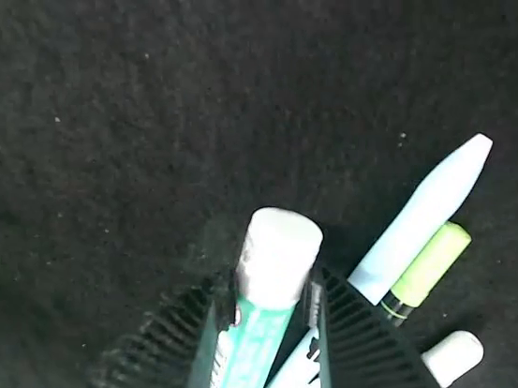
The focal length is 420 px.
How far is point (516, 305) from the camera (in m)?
0.140
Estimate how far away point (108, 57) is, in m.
0.107
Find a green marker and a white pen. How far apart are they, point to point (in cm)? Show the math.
Green marker: pixel (430, 267), depth ≈ 12.3 cm
White pen: pixel (453, 351), depth ≈ 13.7 cm
Gap in the image plane ≈ 3.1 cm
Depth gap = 13.7 − 12.3 = 1.4 cm
Distance = √(gap in the image plane² + depth gap²) = √(3.1² + 1.4²) = 3.4 cm
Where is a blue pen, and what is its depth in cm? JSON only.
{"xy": [425, 216], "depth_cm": 11.6}
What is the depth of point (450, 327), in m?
0.145
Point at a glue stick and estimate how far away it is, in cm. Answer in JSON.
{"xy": [275, 247], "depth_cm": 11.5}
